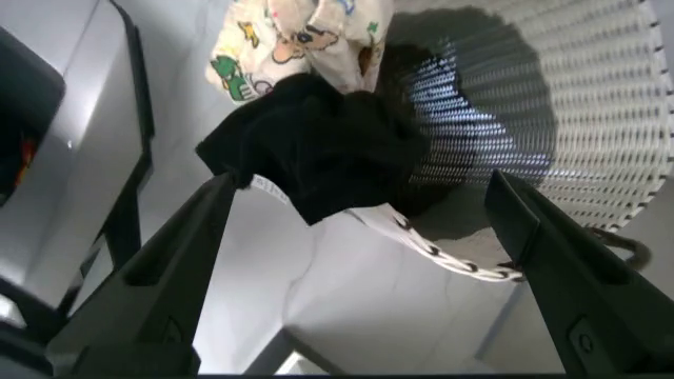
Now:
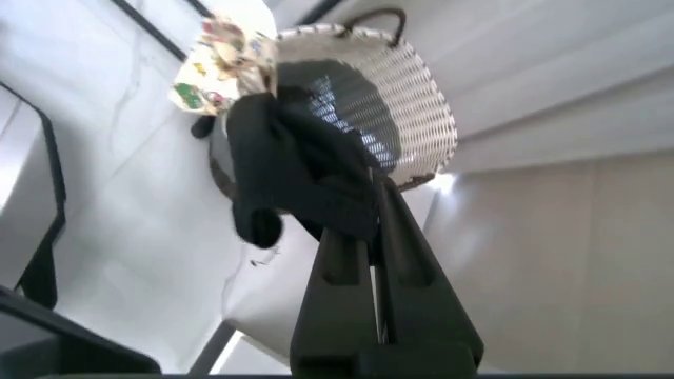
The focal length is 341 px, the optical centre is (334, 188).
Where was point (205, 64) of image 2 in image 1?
[257, 25]
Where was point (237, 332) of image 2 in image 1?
[294, 352]
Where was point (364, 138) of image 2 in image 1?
[494, 127]
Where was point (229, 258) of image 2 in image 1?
[296, 257]
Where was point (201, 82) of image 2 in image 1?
[249, 60]
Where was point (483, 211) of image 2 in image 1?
[647, 235]
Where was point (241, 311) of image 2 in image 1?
[305, 317]
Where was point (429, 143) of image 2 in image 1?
[611, 154]
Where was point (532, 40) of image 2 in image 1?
out of view
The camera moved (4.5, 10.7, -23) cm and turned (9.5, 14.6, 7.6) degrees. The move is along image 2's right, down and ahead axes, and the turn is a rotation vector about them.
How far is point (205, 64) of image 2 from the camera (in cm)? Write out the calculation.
Match in image 1: (257, 25)
Lens distortion: small
Without the rotation = (257, 25) rotated by (-9.5, -14.6, -7.6) degrees = (147, 95)
Disparity in x = 147 - 205 = -58 px
Pixels from centre = 147 - 334 = -187 px
Depth = (focal length * move right - pixels from centre * move ahead) / disparity = (341 * 4.5 - (-187) * (-23)) / (-58) = (1534.5 - 4301) / (-58) = -2766.5 / (-58) = 47.7 cm
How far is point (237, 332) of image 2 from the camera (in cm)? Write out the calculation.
Match in image 1: (294, 352)
Lens distortion: small
Without the rotation = (294, 352) rotated by (-9.5, -14.6, -7.6) degrees = (222, 453)
Disparity in y = 453 - 332 = 121 px
Pixels from centre = 453 - 188 = 265 px
Depth = (focal length * move down - pixels from centre * move ahead) / disparity = (341 * 10.7 - 265 * (-23)) / 121 = (3648.7 - (-6095)) / 121 = 9743.7 / 121 = 80.5 cm
